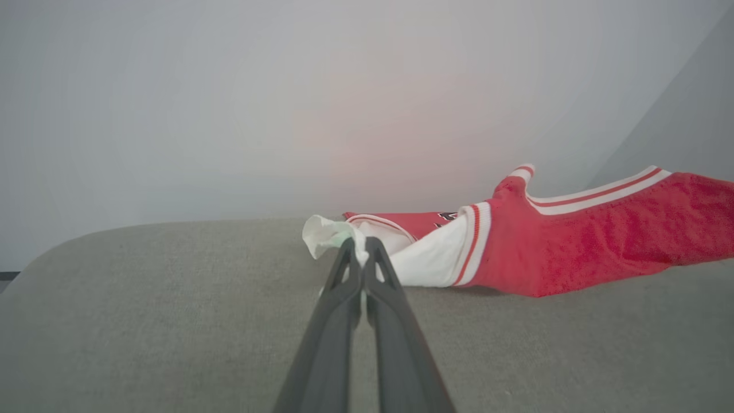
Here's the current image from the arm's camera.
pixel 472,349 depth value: 22.5 centimetres
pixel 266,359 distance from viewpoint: 21.3 centimetres
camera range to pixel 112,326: 22.7 centimetres
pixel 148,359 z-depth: 21.0 centimetres
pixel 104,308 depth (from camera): 23.8 centimetres
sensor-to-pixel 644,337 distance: 23.7 centimetres
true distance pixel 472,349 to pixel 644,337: 16.3 centimetres
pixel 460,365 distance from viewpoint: 21.6 centimetres
